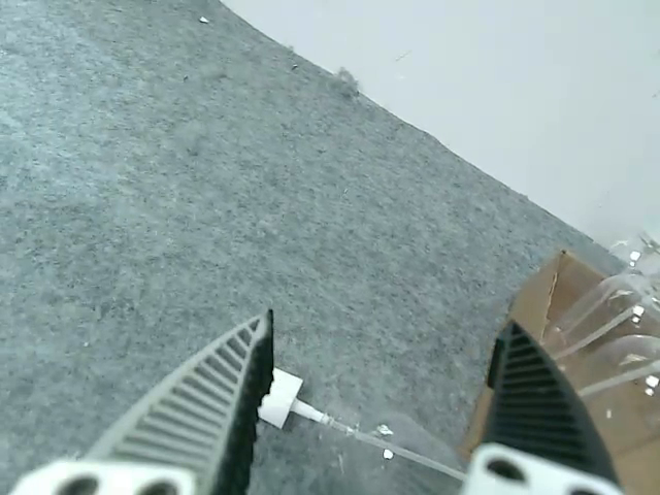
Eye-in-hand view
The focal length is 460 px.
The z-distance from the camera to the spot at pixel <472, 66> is 420mm.
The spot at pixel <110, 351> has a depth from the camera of 191mm.
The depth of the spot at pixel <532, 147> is 433mm.
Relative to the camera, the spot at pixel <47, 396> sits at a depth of 175mm.
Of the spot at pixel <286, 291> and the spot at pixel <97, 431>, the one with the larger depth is the spot at pixel <286, 291>.
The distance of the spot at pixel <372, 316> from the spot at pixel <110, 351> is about 121mm.
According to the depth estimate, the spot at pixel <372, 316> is 238mm from the camera.
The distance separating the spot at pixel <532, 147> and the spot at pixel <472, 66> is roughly 93mm.
